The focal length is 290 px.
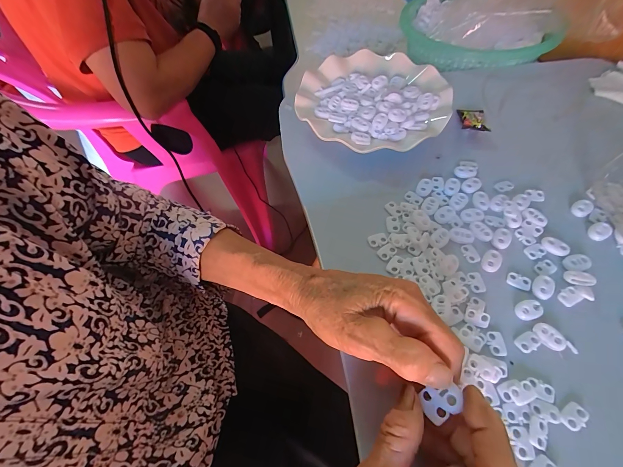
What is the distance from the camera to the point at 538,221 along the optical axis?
28.0 cm

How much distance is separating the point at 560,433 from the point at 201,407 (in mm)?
286

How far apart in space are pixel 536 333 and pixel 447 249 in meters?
0.09

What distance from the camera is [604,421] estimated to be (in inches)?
7.79

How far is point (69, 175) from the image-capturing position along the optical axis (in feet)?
0.74

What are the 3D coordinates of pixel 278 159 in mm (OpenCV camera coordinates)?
(-144, -328, 1291)

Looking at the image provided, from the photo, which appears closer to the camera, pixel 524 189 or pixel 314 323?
pixel 314 323

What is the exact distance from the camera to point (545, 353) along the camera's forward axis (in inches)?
8.73

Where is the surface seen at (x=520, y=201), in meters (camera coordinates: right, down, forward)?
(0.208, -0.032, 0.291)

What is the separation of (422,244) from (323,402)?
23.9 centimetres

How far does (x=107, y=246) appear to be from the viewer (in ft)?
0.88

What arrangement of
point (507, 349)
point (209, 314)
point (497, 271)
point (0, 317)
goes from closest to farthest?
point (0, 317), point (507, 349), point (497, 271), point (209, 314)

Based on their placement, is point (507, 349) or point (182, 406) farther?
point (182, 406)

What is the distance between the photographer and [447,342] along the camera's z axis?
0.563ft

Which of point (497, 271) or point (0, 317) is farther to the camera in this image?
point (497, 271)

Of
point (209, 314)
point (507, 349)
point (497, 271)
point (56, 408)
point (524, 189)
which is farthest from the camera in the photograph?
point (209, 314)

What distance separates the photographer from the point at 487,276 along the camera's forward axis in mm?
256

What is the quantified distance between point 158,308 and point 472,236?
34.1 cm

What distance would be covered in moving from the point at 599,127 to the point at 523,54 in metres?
0.15

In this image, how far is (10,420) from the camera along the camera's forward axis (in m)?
0.16

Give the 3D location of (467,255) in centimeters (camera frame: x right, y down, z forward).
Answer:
(14.3, 2.1, 26.9)

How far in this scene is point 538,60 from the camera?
424mm

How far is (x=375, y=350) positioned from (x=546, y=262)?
0.20m
